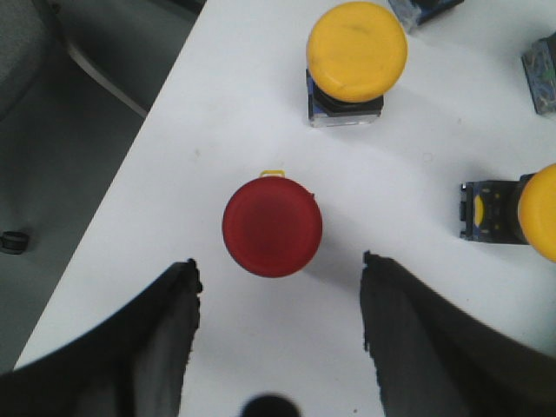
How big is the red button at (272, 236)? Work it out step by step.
Real size: about 3.7 cm
Edges: (272, 176), (272, 276)
Size in pixels = 276 - 176 = 100 px
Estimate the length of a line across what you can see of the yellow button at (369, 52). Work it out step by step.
Real size: about 3.8 cm
Edges: (307, 52), (407, 52)
Size in pixels = 407 - 307 = 100 px
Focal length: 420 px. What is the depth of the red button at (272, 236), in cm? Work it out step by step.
Depth = focal length * real size / size in pixels = 420 * 3.7 / 100 = 15.5 cm
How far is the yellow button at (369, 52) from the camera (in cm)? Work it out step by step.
Depth = focal length * real size / size in pixels = 420 * 3.8 / 100 = 16.0 cm
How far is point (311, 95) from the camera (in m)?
0.21
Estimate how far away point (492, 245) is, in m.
0.23
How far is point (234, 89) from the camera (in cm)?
24.0
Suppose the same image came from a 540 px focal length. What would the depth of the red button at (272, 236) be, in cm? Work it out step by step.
Depth = focal length * real size / size in pixels = 540 * 3.7 / 100 = 20.0 cm
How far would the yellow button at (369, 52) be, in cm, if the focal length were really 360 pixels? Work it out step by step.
Depth = focal length * real size / size in pixels = 360 * 3.8 / 100 = 13.7 cm
